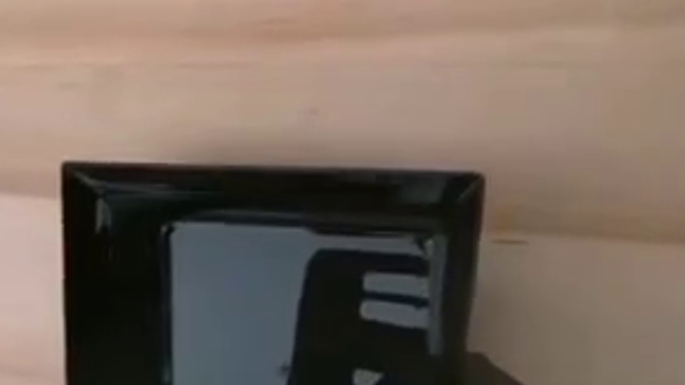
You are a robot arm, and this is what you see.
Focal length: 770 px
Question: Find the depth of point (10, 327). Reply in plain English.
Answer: I'd say 14.3 cm.

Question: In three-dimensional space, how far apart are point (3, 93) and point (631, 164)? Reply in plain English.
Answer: My estimate is 10.9 cm.

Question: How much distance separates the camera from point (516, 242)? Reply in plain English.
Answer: Roughly 11.2 cm from the viewpoint.

